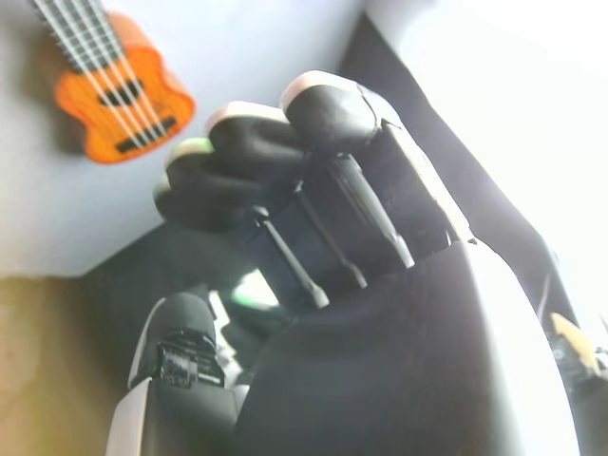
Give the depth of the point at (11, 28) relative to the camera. approximately 0.186 m
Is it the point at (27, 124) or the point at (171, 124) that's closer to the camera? the point at (27, 124)
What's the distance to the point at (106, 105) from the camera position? approximately 0.246 m
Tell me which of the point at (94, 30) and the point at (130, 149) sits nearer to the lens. the point at (94, 30)
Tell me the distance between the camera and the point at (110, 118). approximately 0.259 m
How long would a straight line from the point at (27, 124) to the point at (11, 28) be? approximately 0.088 m
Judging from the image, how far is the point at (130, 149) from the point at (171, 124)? approximately 0.047 m
